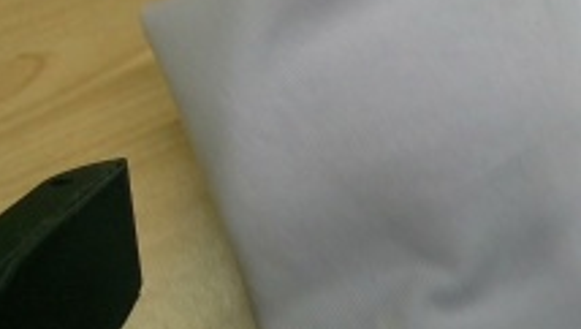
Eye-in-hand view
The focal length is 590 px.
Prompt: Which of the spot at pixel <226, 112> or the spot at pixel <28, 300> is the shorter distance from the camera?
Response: the spot at pixel <28, 300>

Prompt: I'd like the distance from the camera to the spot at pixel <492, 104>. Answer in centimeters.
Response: approx. 11.9 centimeters

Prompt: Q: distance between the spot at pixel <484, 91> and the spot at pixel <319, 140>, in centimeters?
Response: approx. 3.7 centimeters

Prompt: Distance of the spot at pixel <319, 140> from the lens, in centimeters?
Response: approx. 11.3 centimeters

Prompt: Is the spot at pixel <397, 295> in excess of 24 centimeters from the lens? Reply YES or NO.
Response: NO

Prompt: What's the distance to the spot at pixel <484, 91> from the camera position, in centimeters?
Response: approx. 12.0 centimeters

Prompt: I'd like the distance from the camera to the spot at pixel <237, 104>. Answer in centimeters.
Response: approx. 11.7 centimeters

